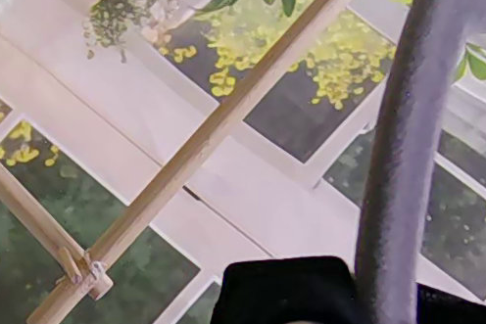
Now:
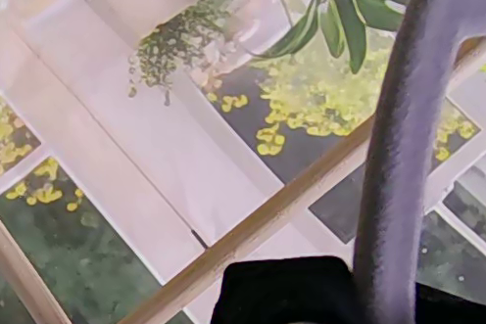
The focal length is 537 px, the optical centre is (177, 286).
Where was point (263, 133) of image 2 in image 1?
[214, 77]
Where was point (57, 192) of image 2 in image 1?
[34, 151]
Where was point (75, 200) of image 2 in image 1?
[52, 155]
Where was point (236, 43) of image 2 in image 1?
[178, 1]
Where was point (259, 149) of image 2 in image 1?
[213, 91]
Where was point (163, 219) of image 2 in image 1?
[135, 163]
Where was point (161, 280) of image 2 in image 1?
[142, 216]
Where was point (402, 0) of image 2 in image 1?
out of view
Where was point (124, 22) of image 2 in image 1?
out of view
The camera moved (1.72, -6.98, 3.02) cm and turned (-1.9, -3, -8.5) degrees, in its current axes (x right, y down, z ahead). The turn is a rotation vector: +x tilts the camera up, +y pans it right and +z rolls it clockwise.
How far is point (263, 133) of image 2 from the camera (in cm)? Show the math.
In image 1: (214, 77)
Lens distortion: small
Corrected for the turn = (214, 77) rotated by (1.9, 3, 8.5) degrees = (275, 65)
Parallax in y = 65 − 133 = -68 px
Pixels from centre = 65 − 286 = -221 px
Depth = (focal length × move down − pixels from centre × move ahead) ÷ parallax = (537 × (-6.98) − (-221) × 3.02) ÷ (-68) = (-3748.26 − (-667.42)) ÷ (-68) = -3080.84 ÷ (-68) = 45.3 cm
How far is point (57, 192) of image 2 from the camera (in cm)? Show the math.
In image 1: (34, 151)
Lens distortion: small
Corrected for the turn = (34, 151) rotated by (1.9, 3, 8.5) degrees = (85, 116)
Parallax in y = 116 − 192 = -76 px
Pixels from centre = 116 − 286 = -170 px
Depth = (focal length × move down − pixels from centre × move ahead) ÷ parallax = (537 × (-6.98) − (-170) × 3.02) ÷ (-76) = (-3748.26 − (-513.4)) ÷ (-76) = -3234.86 ÷ (-76) = 42.6 cm
